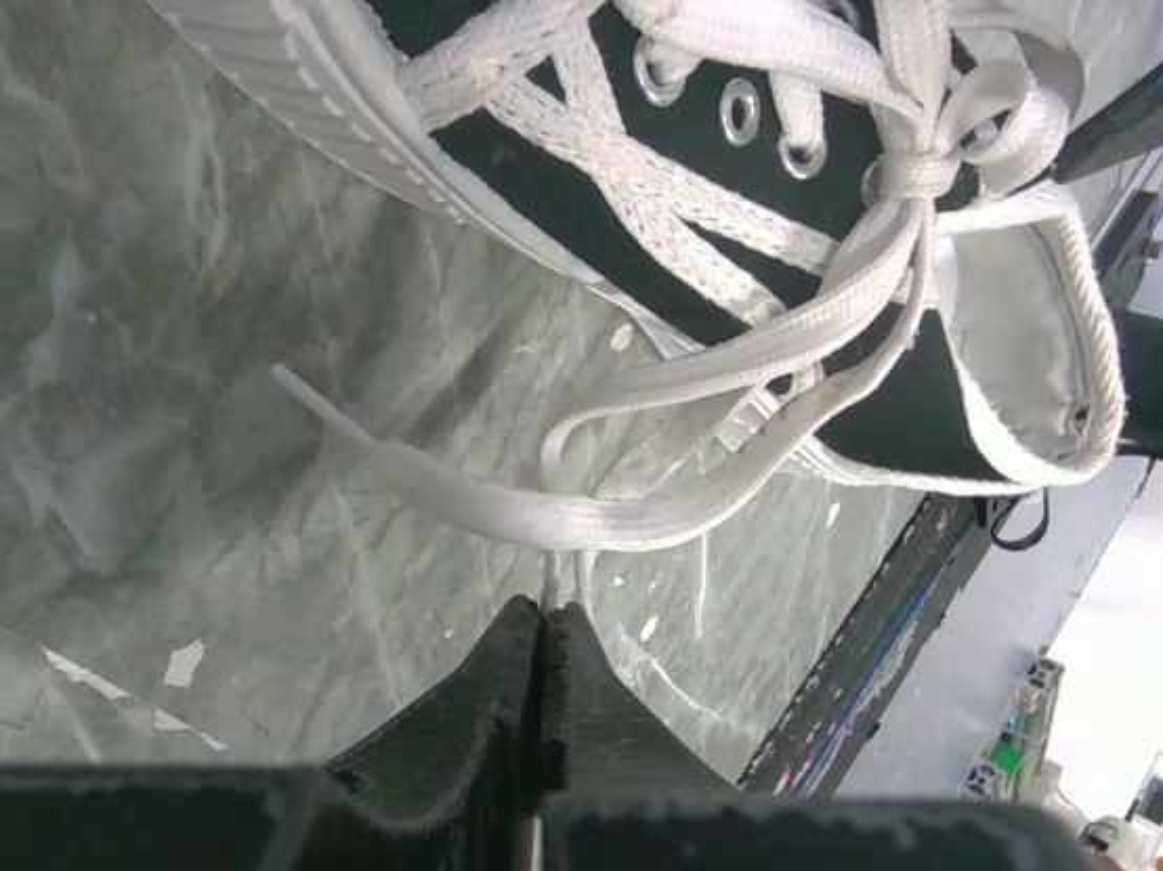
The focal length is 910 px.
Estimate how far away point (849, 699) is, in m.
0.43
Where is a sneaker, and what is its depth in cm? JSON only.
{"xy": [756, 158], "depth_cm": 12.1}
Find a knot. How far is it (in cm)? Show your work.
Pixel: (912, 177)
Endpoints: (872, 176), (956, 176)
Apparent span = 956 − 872 = 84 px
Real span ≈ 1.2 cm
Depth = focal length × real span / apparent span = 910 × 1.2 / 84 = 13.0 cm
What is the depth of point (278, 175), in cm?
13.1
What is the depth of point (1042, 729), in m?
0.90
